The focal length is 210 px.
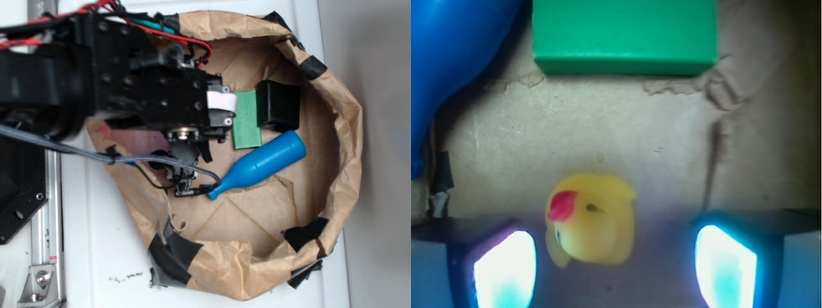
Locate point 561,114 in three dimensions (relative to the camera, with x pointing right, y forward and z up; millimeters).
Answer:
(-18, 84, 17)

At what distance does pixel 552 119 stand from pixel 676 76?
0.175 ft

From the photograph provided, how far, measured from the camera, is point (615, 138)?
0.09 metres

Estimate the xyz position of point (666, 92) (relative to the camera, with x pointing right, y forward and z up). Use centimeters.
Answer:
(2.5, 8.6, 2.7)

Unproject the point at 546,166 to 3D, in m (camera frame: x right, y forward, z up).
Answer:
(-0.024, 0.084, -0.004)

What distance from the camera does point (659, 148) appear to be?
0.283 feet

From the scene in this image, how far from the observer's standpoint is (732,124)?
88 millimetres

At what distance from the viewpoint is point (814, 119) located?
9.0cm

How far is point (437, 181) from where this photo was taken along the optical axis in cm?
8.2

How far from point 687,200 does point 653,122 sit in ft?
0.12

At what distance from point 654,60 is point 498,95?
0.202ft

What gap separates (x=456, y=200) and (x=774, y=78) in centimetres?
14.6

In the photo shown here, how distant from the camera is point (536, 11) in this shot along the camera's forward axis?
0.234 ft

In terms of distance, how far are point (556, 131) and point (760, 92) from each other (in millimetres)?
89

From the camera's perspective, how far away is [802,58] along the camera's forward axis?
8.8 centimetres

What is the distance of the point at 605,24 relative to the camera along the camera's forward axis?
72 mm

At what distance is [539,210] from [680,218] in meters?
0.06

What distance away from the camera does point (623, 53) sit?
0.07 meters
